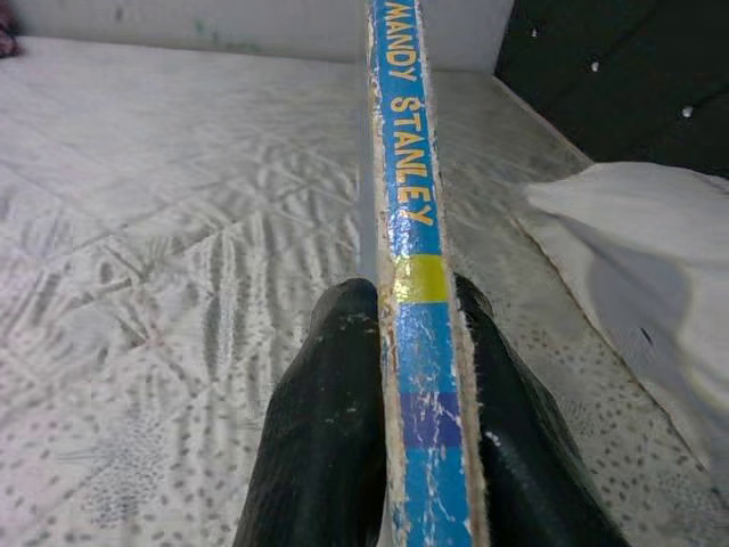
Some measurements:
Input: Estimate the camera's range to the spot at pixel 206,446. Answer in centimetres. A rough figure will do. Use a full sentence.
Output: The range from the camera to the spot at pixel 206,446 is 41 centimetres.
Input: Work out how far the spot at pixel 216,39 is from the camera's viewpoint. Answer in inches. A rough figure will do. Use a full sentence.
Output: The camera is separated from the spot at pixel 216,39 by 46 inches.
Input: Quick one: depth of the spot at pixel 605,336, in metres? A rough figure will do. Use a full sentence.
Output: The spot at pixel 605,336 lies at roughly 0.58 metres from the camera.
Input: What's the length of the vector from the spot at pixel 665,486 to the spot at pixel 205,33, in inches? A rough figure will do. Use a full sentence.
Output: Measured point to point, the spot at pixel 665,486 and the spot at pixel 205,33 are 50 inches apart.
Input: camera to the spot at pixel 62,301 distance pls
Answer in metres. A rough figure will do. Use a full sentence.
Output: Along the camera's viewing axis, the spot at pixel 62,301 is 0.51 metres out.
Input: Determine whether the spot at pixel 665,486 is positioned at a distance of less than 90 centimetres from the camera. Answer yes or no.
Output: yes
